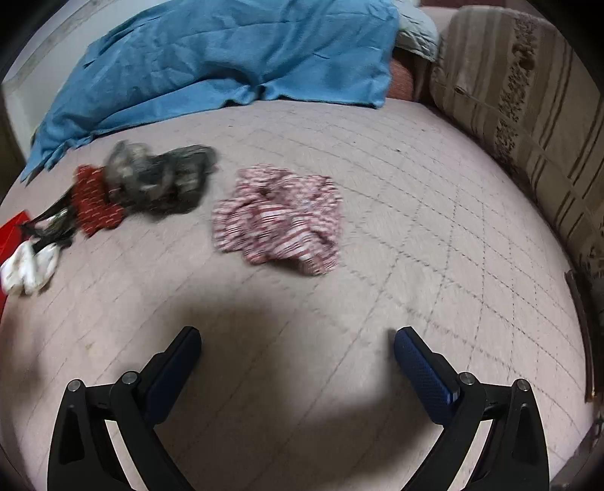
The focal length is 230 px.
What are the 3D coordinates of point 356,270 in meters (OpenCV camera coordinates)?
(0.035, 0.006, 0.136)

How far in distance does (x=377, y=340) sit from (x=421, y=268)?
5.9cm

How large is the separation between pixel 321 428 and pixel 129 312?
0.430 feet

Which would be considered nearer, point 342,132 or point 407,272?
point 407,272

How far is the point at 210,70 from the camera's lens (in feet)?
1.004

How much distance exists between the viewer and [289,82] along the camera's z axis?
13.67 inches

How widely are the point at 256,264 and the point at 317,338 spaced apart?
0.057 metres

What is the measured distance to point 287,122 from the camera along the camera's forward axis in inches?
10.32

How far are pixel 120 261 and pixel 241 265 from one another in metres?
0.102

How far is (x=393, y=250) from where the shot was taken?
0.144m

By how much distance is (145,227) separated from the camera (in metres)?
0.160

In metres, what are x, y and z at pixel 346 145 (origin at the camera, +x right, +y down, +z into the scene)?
(0.053, -0.124, 0.224)

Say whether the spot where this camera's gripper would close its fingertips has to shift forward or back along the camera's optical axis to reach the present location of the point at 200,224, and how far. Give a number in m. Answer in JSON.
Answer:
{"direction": "forward", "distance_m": 0.030}

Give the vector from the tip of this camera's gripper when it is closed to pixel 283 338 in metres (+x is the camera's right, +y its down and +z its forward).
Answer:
(-0.008, 0.003, -0.017)

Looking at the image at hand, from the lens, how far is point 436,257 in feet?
0.461

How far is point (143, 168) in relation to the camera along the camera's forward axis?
0.395ft

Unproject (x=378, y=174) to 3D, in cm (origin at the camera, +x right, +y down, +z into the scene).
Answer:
(7.4, -7.9, 19.4)

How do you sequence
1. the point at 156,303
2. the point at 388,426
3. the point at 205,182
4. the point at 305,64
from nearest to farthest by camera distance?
the point at 388,426, the point at 156,303, the point at 205,182, the point at 305,64

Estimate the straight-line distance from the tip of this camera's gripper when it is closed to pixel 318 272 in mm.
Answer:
31

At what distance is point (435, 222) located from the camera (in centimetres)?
16.0

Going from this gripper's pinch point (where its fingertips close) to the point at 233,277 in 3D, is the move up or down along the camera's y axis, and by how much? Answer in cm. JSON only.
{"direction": "up", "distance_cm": 2.6}

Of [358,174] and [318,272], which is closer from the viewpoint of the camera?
[318,272]

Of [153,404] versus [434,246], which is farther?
[434,246]

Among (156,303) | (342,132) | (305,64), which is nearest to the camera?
(156,303)

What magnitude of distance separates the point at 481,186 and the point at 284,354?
277mm

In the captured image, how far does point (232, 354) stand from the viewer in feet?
0.353

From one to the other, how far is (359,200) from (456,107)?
1.358ft
